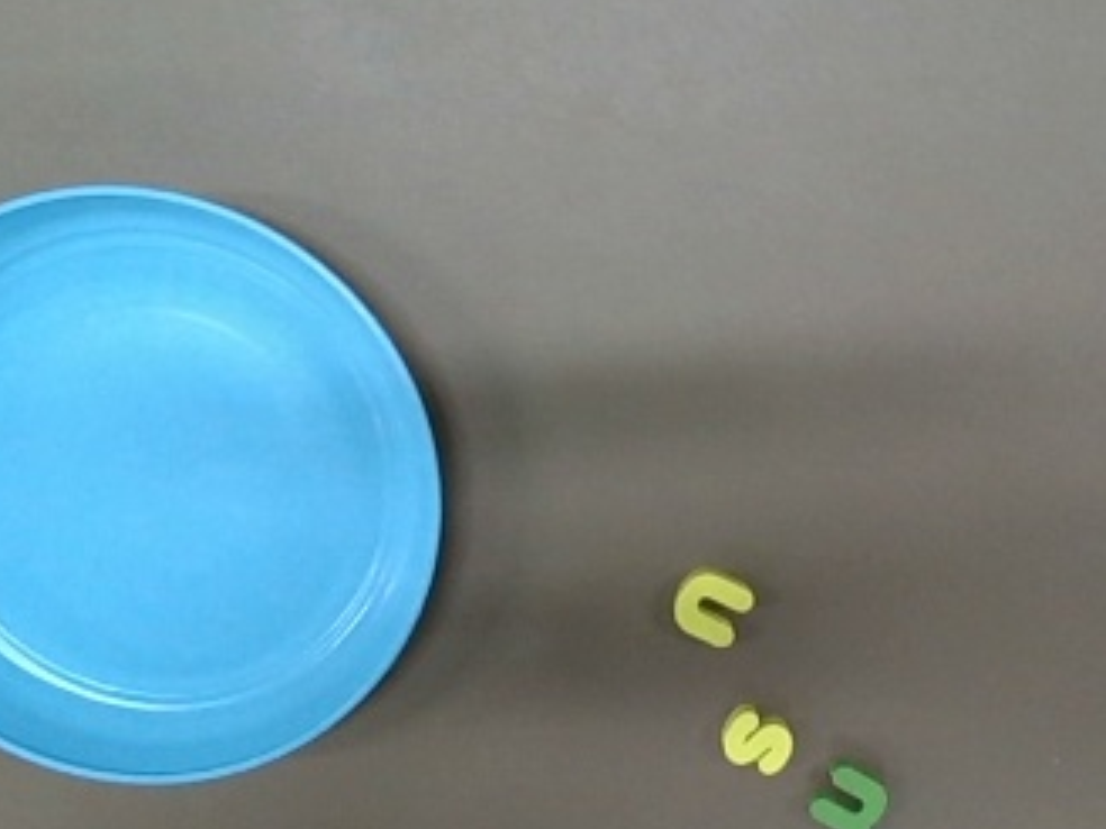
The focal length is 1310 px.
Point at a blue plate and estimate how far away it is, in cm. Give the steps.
Position in the image: (126, 463)
Opposite edges: (129, 190), (129, 780)
Span in pixels = 780 - 190 = 590 px
Physical span: about 19.8 cm
Distance = focal length * physical span / span in pixels = 1310 * 19.8 / 590 = 44.0 cm
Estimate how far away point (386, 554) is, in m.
0.438
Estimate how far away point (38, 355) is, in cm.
42.8
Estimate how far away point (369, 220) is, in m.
0.427
